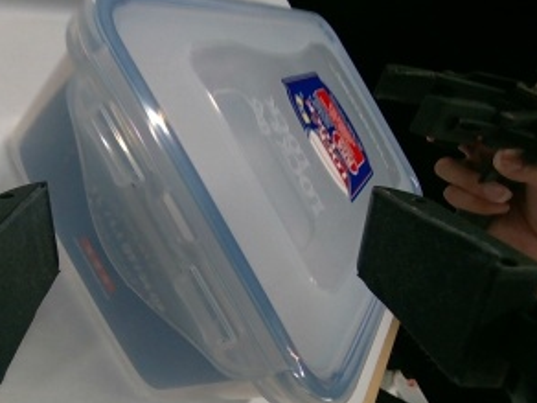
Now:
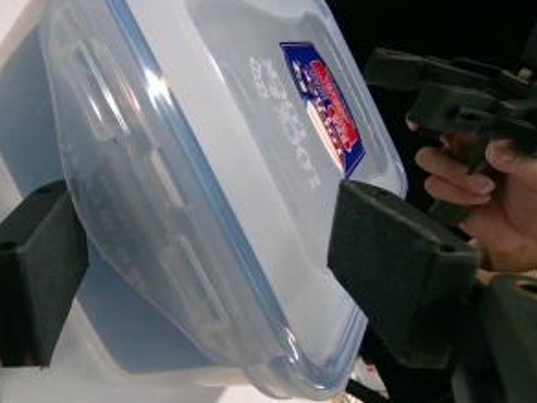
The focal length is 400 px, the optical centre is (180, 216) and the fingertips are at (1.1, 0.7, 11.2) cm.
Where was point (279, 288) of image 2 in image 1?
[283, 310]
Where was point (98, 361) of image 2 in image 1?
[126, 377]
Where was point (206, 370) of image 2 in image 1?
[227, 385]
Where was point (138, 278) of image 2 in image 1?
[158, 302]
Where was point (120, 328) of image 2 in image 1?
[146, 347]
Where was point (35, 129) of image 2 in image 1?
[65, 173]
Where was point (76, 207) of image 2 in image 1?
[101, 240]
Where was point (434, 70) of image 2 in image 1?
[448, 84]
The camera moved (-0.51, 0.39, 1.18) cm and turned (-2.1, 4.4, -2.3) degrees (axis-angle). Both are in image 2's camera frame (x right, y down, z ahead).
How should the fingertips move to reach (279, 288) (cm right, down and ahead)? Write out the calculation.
Same point in image 1: (283, 310)
Lens distortion: small
With the camera's turn undone = (283, 310) rotated by (2.1, -4.4, 2.3) degrees = (247, 297)
Parallax in x = 247 − 279 = -32 px
Pixels from centre = 247 − 180 = 67 px
Depth = (focal length × move right − pixels from centre × move ahead) / parallax = (400 × (-0.51) − 67 × 1.18) / (-32) = (-204 − 79.06) / (-32) = -283.06 / (-32) = 8.8 cm
Right of the camera = (x − centre x) × depth / focal length = (279 − 180) × 8.8 / 400 = 2.2 cm
Down from the camera = (y − centre y) × depth / focal length = (288 − 216) × 8.8 / 400 = 1.6 cm
From the fingertips = (right, down, depth) − fingertips = (2.2, 1.6, 8.8) − (1.1, 0.7, 11.2) = (1.1, 0.9, -2.4) cm
Between the fingers? maybe
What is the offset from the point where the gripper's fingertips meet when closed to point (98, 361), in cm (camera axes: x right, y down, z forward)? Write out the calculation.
Same point in image 1: (126, 377)
Lens distortion: small
With the camera's turn undone = (126, 377) rotated by (2.1, -4.4, 2.3) degrees = (89, 359)
Parallax in x = 89 − 98 = -9 px, too small to triangulate
Estimated depth ≈ 12.7 cm
Right of the camera = (x − centre x) × depth / focal length = (98 − 180) × 12.7 / 400 = -2.6 cm
Down from the camera = (y − centre y) × depth / focal length = (361 − 216) × 12.7 / 400 = 4.6 cm
From the fingertips = (right, down, depth) − fingertips = (-2.6, 4.6, 12.7) − (1.1, 0.7, 11.2) = (-3.7, 3.9, 1.5) cm
Between the fingers? no
